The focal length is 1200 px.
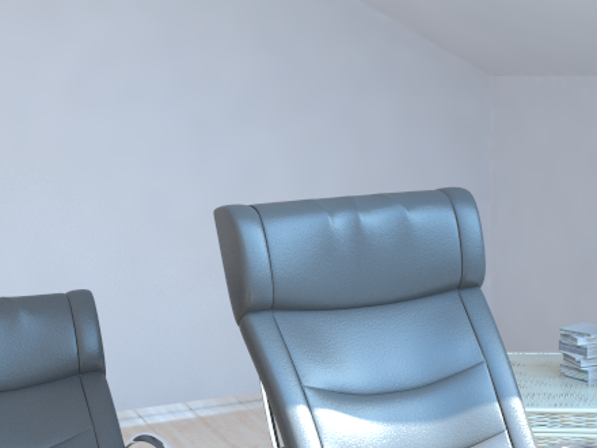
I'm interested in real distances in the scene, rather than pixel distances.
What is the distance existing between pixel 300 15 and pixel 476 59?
2.92ft

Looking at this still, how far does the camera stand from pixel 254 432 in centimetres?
531

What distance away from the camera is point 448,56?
19.6ft

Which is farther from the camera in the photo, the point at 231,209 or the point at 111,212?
the point at 111,212

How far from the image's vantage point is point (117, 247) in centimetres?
546

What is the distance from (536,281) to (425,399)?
279cm

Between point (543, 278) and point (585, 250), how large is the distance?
379 mm

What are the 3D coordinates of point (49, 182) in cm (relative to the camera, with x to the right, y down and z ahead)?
(-110, -18, 531)

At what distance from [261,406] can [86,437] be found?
7.96 feet

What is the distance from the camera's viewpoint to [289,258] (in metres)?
3.17

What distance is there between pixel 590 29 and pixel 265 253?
6.97 ft

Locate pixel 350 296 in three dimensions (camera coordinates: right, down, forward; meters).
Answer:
(0.14, 0.20, 3.25)

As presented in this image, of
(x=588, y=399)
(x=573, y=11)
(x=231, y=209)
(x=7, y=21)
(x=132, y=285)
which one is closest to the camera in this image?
(x=231, y=209)

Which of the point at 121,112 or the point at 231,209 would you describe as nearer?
the point at 231,209

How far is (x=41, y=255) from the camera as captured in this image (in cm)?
533

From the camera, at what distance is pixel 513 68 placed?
5745 mm

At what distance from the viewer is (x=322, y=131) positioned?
5.77 meters

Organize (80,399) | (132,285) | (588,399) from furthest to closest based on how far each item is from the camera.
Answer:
(132,285), (588,399), (80,399)

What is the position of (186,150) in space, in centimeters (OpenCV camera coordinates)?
(-51, -34, 553)

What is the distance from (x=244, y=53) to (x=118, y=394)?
168cm

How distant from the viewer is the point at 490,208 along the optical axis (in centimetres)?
617

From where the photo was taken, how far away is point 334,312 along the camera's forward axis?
3.24 m

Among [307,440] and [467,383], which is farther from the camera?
[467,383]
